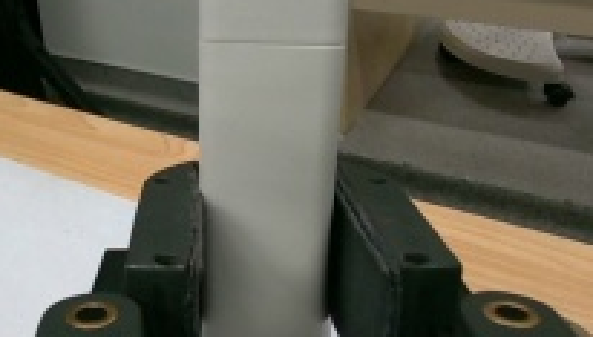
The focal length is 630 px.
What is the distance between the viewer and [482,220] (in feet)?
1.243

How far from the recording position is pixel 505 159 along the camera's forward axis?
150.2 centimetres

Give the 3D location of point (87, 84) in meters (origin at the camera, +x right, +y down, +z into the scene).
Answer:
(-0.603, -0.242, 1.748)

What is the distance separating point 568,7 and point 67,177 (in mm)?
1077

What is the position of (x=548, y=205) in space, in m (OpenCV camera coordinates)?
(0.513, 0.077, 1.370)

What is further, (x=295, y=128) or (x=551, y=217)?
(x=551, y=217)

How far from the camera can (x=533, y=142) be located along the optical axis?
1.556m

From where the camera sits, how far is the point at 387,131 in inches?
63.76

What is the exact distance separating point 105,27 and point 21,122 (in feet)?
4.077

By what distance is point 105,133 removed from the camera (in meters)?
0.467

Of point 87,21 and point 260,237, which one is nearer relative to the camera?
point 260,237

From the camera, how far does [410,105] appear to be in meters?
1.711

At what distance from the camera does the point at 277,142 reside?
85 mm

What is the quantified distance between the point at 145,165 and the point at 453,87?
1462 mm

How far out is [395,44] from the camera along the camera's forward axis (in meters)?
1.795

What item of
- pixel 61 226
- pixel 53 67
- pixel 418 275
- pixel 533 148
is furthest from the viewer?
pixel 533 148

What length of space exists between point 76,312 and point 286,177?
0.109 ft

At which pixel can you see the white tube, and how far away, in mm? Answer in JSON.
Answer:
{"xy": [272, 220], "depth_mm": 87}
